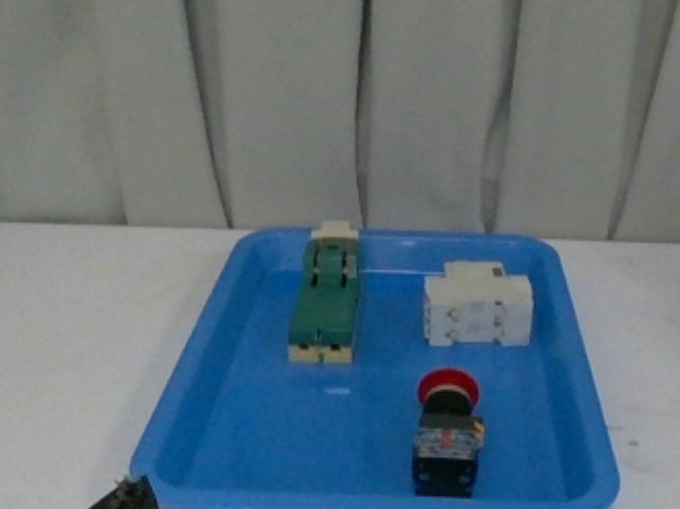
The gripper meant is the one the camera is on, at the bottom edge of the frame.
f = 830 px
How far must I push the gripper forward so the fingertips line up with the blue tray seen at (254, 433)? 33.3 cm
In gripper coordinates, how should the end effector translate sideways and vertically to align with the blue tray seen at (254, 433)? left by 10.1 cm; down by 25.2 cm
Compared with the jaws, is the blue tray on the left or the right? left
